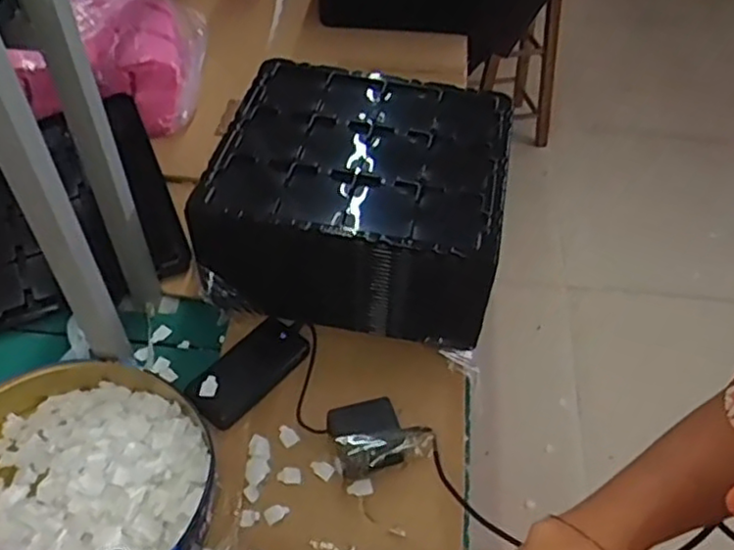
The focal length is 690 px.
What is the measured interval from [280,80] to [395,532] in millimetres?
646

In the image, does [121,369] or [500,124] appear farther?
[500,124]

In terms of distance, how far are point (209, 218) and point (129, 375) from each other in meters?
0.214

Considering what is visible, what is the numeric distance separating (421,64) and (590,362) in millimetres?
885

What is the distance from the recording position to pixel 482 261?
0.789 meters

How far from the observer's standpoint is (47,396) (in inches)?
32.83

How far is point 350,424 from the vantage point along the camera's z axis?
31.30 inches

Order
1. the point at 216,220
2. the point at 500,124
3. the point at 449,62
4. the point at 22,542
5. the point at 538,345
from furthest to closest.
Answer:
the point at 538,345 → the point at 449,62 → the point at 500,124 → the point at 216,220 → the point at 22,542

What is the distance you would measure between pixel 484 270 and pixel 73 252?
0.442m

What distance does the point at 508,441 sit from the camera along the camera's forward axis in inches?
63.72

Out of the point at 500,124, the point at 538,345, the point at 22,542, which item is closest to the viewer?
the point at 22,542

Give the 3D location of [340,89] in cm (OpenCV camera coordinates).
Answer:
(-3.9, -27.1, 100.3)

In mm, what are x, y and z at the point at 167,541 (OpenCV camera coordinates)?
(-205, 274, 705)

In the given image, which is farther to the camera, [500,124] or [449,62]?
[449,62]

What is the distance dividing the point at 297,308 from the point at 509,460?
0.906 metres

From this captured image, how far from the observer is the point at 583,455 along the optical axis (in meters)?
1.595

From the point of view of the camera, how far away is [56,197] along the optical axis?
615 millimetres

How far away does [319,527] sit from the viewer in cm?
75.9

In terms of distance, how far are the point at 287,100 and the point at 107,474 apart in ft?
1.829

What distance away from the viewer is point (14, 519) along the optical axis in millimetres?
725

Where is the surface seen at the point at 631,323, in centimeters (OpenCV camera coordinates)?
(70.6, 12.9, 182.6)

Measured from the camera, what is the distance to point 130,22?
46.45 inches

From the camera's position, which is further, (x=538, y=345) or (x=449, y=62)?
(x=538, y=345)
